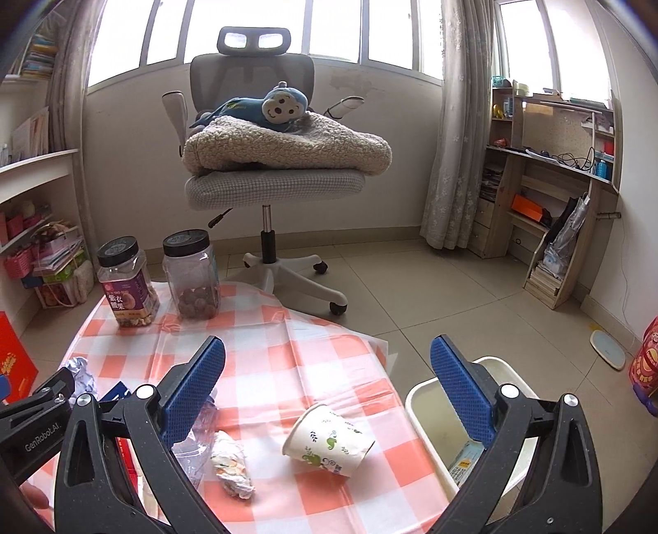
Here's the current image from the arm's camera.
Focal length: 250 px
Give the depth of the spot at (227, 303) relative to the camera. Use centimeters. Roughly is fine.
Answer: 50 centimeters.
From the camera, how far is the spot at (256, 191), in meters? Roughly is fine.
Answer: 0.50 meters.
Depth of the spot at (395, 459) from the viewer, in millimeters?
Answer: 232 millimeters.
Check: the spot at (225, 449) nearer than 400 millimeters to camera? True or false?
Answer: True.
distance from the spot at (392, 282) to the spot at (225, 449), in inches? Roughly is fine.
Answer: 40 inches.
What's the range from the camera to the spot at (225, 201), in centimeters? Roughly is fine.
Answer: 48 centimeters.
